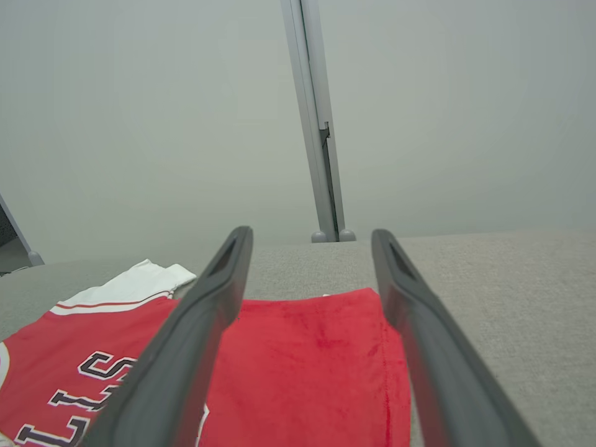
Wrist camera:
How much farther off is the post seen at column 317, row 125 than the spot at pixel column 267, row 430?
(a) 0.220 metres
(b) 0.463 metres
(b) 0.463 metres
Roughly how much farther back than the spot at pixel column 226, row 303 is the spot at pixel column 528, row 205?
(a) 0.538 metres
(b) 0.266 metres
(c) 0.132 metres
(a) 0.538 metres
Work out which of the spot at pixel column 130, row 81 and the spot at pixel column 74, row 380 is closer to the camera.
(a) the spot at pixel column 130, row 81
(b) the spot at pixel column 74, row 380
(b) the spot at pixel column 74, row 380
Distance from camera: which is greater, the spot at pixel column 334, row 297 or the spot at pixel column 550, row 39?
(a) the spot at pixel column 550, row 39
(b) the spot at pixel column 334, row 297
(a) the spot at pixel column 550, row 39
